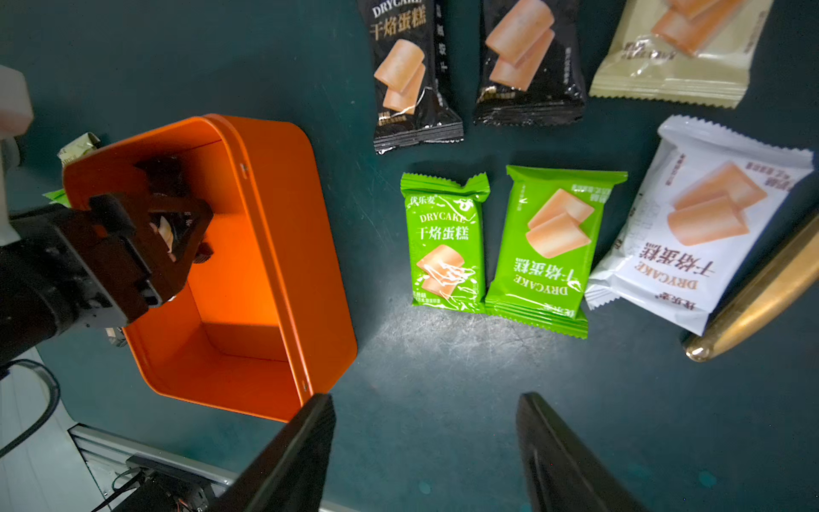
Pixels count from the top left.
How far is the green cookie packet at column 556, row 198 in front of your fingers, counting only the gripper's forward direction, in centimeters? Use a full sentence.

Counting only the direction the gripper points, the green cookie packet at column 556, row 198 is ahead of the jaw tips by 7.6cm.

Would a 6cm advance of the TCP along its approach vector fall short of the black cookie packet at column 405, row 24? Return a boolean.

true

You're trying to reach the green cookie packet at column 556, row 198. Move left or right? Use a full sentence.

To line up with the green cookie packet at column 556, row 198, the gripper must shift right.

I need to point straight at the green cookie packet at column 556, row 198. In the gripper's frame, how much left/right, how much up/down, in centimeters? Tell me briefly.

Move 6.4cm right and 4.7cm up.

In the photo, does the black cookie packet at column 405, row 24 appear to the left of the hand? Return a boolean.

true

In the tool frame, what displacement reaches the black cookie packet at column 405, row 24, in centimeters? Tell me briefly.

Move 1.0cm left, 11.9cm up and 11.4cm forward.

